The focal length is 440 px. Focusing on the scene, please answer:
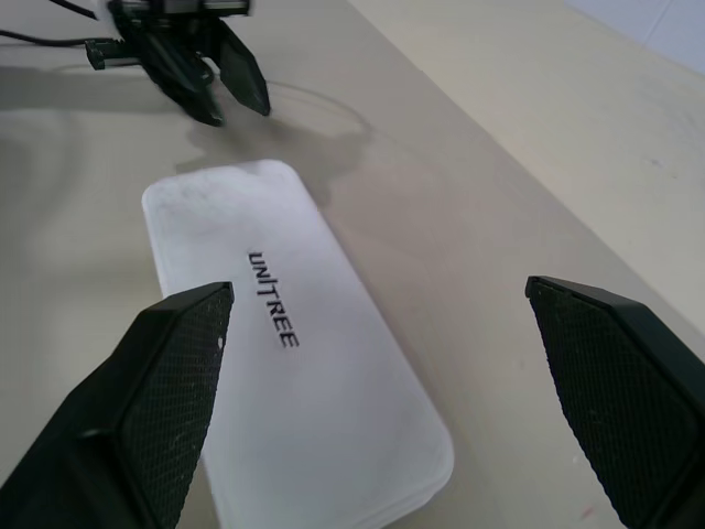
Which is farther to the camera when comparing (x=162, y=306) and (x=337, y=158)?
(x=337, y=158)

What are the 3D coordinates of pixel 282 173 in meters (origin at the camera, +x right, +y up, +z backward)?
(-0.043, 0.060, -0.291)

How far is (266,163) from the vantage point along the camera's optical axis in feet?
0.97

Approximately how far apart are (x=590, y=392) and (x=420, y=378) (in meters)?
0.13

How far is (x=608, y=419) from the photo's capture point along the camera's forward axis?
71 mm

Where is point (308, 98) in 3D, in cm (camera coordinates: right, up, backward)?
(-3.2, 14.2, -37.2)

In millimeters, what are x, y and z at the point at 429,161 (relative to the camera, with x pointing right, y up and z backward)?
(65, 81, -341)

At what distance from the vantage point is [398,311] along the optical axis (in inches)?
8.98

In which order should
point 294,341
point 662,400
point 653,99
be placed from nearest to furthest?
point 662,400 → point 294,341 → point 653,99

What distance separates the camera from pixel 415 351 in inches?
8.32

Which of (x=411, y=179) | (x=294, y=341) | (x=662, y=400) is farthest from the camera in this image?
(x=411, y=179)

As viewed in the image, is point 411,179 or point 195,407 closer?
point 195,407

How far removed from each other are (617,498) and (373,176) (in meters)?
0.27

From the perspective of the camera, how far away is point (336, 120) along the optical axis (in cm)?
35.8

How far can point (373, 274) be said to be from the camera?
0.24m

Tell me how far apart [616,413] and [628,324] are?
0.048 feet

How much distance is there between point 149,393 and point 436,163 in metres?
0.31

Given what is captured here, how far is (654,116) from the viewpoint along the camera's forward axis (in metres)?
0.45

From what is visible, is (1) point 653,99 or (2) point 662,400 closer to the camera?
(2) point 662,400

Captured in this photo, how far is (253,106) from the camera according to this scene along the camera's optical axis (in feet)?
0.92

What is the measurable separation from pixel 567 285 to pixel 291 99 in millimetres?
325

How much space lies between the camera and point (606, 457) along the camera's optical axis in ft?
0.23

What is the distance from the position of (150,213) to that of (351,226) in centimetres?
12.1
